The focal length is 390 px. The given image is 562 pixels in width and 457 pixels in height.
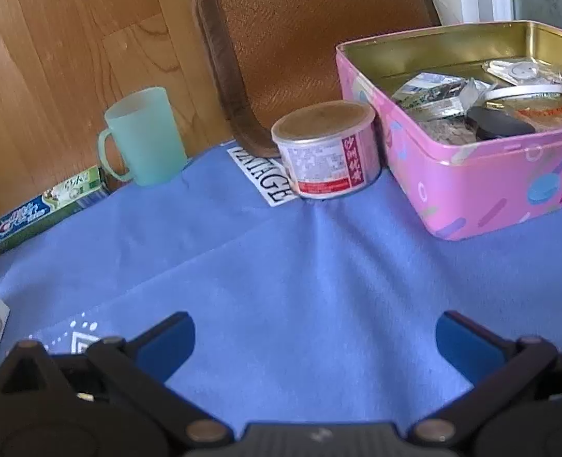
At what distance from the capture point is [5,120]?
0.422m

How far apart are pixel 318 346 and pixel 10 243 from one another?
0.456 metres

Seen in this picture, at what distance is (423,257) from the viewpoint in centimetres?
22.8

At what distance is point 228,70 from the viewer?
1.556ft

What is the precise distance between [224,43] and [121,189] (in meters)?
0.228

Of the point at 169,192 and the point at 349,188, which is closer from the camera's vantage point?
the point at 349,188

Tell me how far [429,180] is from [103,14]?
1.466ft

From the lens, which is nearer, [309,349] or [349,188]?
[309,349]

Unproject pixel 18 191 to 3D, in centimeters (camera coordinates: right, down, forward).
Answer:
(-39.3, -5.3, 47.5)

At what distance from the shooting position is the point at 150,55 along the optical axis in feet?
1.507

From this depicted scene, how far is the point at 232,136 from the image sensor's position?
0.513m

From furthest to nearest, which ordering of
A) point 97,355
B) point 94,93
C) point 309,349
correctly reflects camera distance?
point 94,93 > point 309,349 > point 97,355

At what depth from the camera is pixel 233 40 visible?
456 mm

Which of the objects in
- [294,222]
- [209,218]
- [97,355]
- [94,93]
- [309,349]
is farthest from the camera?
[94,93]

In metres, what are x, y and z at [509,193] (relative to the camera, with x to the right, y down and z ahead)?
(0.142, -0.022, 0.209)

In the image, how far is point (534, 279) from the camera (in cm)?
19.0

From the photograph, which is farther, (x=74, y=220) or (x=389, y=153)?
(x=74, y=220)

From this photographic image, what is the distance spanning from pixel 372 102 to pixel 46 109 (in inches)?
16.84

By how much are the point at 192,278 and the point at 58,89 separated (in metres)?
0.362

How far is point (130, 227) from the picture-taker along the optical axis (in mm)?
370

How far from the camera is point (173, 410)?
2.62 inches

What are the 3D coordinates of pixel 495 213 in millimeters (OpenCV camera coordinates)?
(136, -10, 219)

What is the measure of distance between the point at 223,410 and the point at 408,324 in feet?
0.359
